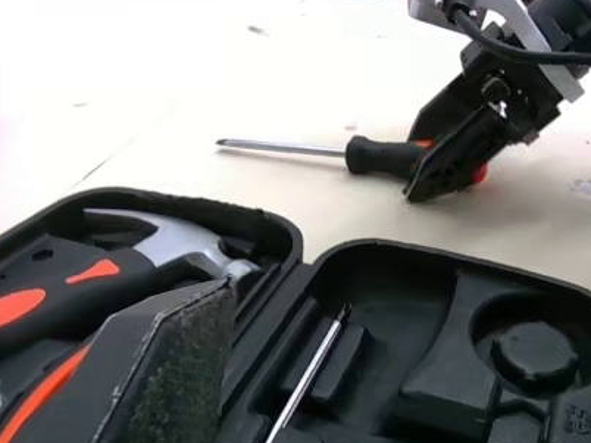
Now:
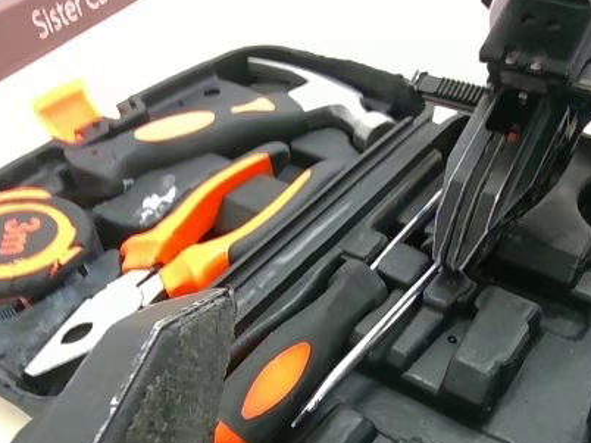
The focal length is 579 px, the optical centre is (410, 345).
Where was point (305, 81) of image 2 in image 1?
[153, 229]
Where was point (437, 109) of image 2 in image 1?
[306, 247]
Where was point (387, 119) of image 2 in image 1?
[253, 267]
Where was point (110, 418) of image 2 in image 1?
on the gripper
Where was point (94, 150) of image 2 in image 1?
out of view
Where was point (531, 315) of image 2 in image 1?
out of view
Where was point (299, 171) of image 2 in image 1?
hidden
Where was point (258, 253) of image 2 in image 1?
out of view
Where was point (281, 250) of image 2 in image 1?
out of view
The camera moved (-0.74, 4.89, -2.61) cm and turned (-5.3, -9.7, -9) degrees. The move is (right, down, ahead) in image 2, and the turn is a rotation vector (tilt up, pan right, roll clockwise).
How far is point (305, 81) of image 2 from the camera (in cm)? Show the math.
Match in image 1: (153, 229)
Lens distortion: small
Without the rotation = (153, 229) rotated by (5.3, 9.7, 9) degrees = (282, 150)
Parallax in y = 150 - 81 = 69 px
Pixels from centre = 150 - 345 = -195 px
Depth = (focal length · move down - pixels from centre · move ahead) / parallax = (579 · 4.89 - (-195) · (-2.61)) / 69 = (2831.31 - 508.95) / 69 = 2322.36 / 69 = 33.7 cm
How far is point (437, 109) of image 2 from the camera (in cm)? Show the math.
Match in image 1: (306, 247)
Lens distortion: small
Without the rotation = (306, 247) rotated by (5.3, 9.7, 9) degrees = (425, 185)
Parallax in y = 185 - 109 = 76 px
Pixels from centre = 185 - 345 = -160 px
Depth = (focal length · move down - pixels from centre · move ahead) / parallax = (579 · 4.89 - (-160) · (-2.61)) / 76 = (2831.31 - 417.6) / 76 = 2413.71 / 76 = 31.8 cm
